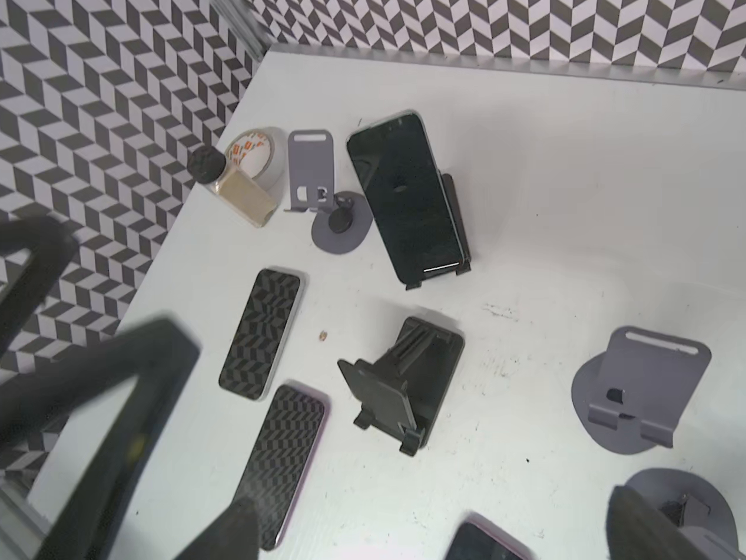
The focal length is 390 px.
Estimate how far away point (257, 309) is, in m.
0.49
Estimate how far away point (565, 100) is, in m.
0.46
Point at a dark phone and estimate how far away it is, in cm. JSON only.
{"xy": [388, 148], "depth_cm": 33.9}
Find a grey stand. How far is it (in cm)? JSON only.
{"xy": [632, 389], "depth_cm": 27.5}
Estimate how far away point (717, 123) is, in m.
0.41
